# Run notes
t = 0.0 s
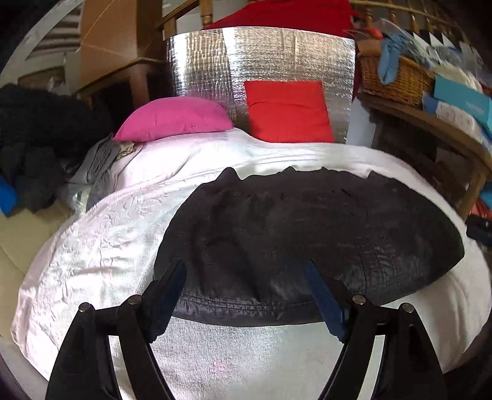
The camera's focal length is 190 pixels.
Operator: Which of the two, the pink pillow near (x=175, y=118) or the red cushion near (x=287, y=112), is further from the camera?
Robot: Farther: the red cushion
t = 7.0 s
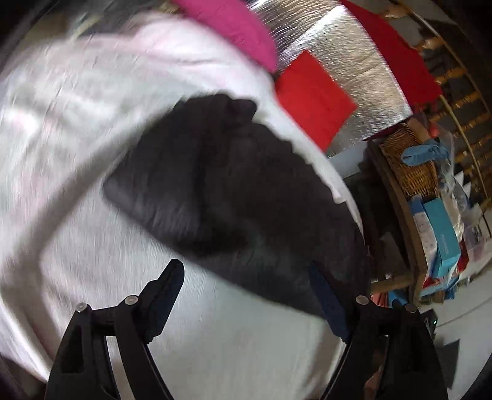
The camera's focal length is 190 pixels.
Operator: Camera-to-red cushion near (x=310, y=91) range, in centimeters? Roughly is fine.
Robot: 68 cm, roughly.
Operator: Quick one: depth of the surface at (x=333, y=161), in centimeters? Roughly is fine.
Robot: Looks like 111 cm.
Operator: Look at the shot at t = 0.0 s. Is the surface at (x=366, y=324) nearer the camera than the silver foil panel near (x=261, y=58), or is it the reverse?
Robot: The surface at (x=366, y=324) is nearer.
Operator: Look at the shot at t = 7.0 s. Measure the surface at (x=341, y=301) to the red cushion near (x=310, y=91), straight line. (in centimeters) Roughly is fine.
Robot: Estimated: 88 cm.
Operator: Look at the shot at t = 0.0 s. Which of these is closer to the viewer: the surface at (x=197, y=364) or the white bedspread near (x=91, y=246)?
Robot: The surface at (x=197, y=364) is nearer.
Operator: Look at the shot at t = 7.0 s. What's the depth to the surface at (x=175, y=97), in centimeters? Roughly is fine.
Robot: I'd say 26 cm.
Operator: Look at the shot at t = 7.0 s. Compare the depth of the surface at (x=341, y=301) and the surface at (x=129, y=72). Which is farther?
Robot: The surface at (x=129, y=72) lies farther out.
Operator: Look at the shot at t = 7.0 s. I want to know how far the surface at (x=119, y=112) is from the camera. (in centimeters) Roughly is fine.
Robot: Maybe 18 cm.
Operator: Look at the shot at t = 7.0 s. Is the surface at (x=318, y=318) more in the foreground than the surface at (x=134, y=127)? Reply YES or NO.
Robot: NO
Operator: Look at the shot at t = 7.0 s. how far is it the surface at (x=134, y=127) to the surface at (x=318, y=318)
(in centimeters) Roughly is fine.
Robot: Somewhere around 37 cm.
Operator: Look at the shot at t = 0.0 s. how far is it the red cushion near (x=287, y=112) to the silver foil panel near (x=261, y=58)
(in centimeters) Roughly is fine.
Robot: It's about 35 cm.
